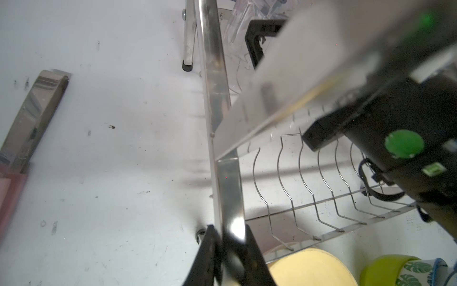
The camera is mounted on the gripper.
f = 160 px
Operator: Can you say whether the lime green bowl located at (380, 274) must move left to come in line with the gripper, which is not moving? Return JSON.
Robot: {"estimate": true}
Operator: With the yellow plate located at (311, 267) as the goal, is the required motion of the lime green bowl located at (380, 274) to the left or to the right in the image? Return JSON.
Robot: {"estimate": "left"}
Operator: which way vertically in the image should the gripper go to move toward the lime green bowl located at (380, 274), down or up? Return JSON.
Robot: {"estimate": "down"}
